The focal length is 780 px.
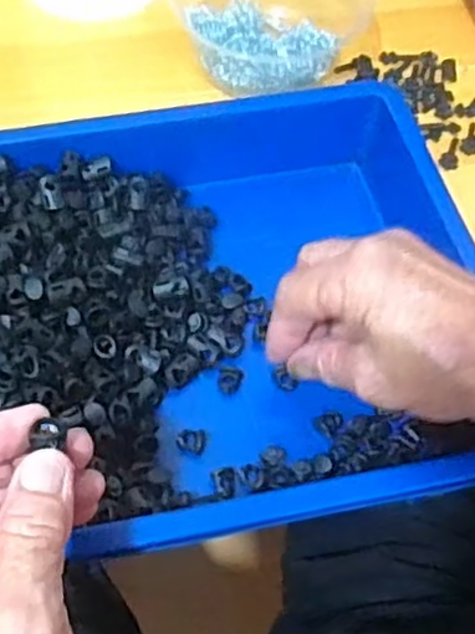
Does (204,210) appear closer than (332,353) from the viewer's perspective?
No

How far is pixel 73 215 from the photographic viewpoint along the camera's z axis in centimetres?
43.2

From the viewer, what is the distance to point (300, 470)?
1.296 ft

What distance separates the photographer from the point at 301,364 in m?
0.39

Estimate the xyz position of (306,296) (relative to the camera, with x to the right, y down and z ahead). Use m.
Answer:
(0.031, -0.010, 0.355)

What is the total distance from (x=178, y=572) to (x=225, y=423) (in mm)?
527

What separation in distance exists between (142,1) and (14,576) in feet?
1.57

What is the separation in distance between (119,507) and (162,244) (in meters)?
0.16

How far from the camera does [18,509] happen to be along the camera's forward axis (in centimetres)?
25.5

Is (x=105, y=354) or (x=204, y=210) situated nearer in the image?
(x=105, y=354)

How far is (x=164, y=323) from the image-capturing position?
425 millimetres

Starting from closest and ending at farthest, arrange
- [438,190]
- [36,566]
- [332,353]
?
[36,566], [332,353], [438,190]

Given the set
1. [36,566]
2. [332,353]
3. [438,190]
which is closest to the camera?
[36,566]

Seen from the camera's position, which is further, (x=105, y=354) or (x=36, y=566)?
(x=105, y=354)

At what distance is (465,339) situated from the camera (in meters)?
0.32

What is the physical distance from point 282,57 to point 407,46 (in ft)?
0.36

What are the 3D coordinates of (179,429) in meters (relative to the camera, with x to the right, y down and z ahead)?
(-0.031, 0.059, 0.409)

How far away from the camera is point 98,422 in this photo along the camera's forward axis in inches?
14.78

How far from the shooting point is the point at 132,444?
388 mm

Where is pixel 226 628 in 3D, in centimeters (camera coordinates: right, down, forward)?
(-1.4, 33.9, 85.2)

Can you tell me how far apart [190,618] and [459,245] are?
0.60m

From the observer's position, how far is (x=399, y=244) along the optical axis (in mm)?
343

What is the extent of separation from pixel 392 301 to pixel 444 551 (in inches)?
8.62
